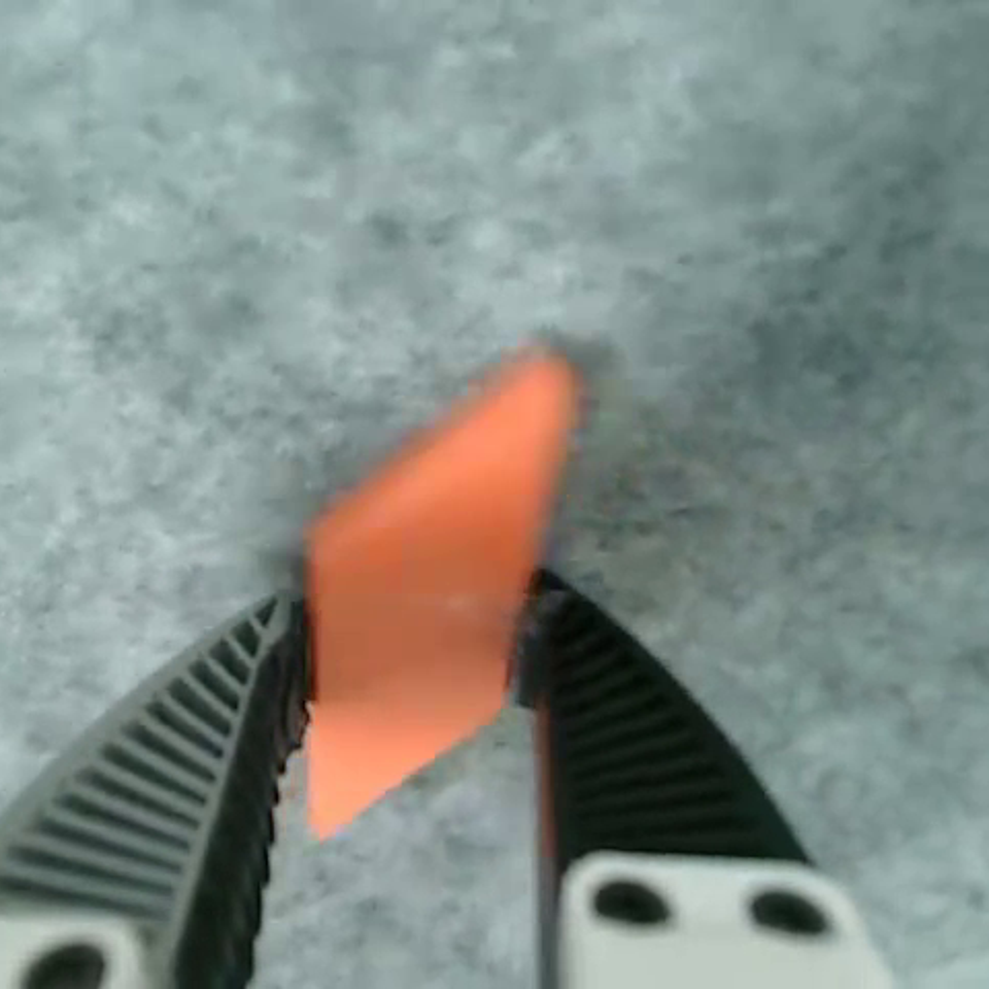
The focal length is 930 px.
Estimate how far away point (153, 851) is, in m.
0.083
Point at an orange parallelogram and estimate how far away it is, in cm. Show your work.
Location: (433, 544)
Edges: (305, 562), (521, 616)
Size in the image = √((521 − 305)² + (616 − 562)²) = 223 px
True size ≈ 2.8 cm
Distance from the camera = focal length × true size ÷ size in the image = 930 × 2.8 ÷ 223 = 11.7 cm
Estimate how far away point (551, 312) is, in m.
0.107
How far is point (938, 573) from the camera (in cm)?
12.6
